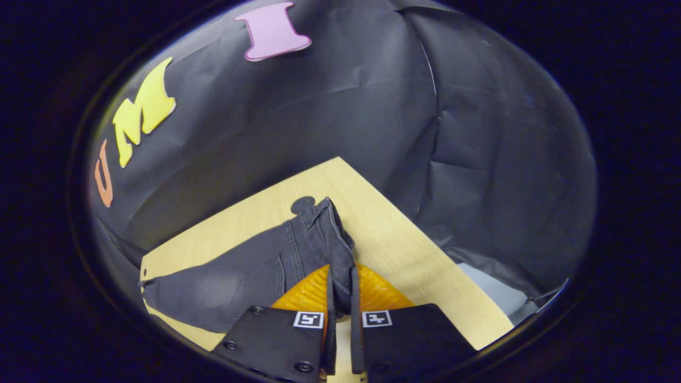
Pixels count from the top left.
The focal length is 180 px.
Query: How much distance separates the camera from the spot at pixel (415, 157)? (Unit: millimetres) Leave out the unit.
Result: 543
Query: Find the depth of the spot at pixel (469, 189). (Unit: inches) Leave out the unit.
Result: 24
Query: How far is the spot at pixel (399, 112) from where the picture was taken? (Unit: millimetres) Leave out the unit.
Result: 420
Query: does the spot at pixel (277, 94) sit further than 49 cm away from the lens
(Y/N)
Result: N
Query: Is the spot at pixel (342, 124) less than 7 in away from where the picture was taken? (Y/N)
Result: N
